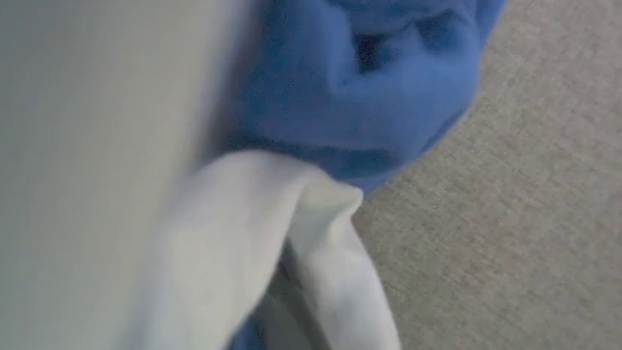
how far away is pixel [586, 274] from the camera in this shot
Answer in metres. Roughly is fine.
Maybe 0.11 m.

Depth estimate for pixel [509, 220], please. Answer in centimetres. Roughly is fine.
Roughly 11 cm from the viewpoint.

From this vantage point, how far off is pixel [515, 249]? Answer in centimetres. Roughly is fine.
Maybe 11 cm.

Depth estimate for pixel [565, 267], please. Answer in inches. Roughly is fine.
The camera is 4 in from pixel [565, 267].

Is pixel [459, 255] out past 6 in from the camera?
no

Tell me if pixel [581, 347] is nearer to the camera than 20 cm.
yes

